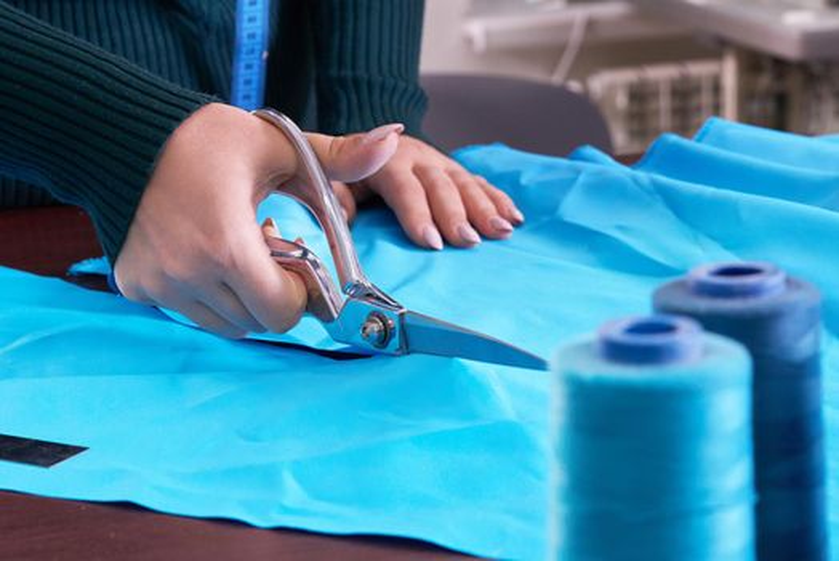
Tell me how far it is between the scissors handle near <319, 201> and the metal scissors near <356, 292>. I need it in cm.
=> 7 cm
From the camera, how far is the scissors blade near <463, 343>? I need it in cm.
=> 115 cm
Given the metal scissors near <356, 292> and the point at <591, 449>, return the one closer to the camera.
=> The point at <591, 449>
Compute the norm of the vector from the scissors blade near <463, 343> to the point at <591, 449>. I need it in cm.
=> 32 cm
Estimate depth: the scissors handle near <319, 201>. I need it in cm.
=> 126 cm
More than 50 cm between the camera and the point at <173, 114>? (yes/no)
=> Yes
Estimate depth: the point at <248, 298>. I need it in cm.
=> 120 cm
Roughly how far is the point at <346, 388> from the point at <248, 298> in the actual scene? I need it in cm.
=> 8 cm
